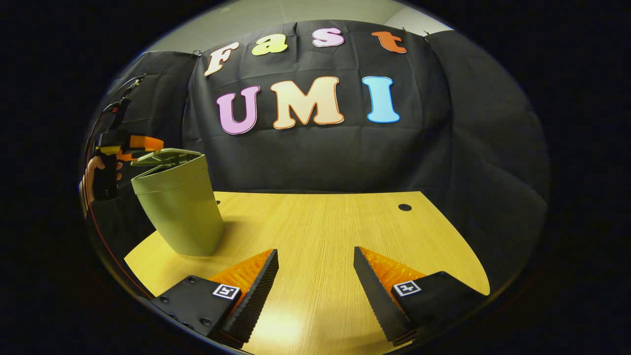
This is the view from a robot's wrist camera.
How far apart are point 429,114 and the wooden desk at pixel 320,222 in real space, point to point? Answer: ~0.813 m
What's the camera's distance to the wooden desk at pixel 320,222? Answer: ~0.504 m
How far into the scene is point 204,182, counting from the camera? Answer: ~0.378 m
what is distance of point 429,114 to the camera Answer: ~0.573 m
Give me the range from the camera to point 199,181. Answer: ~0.354 m
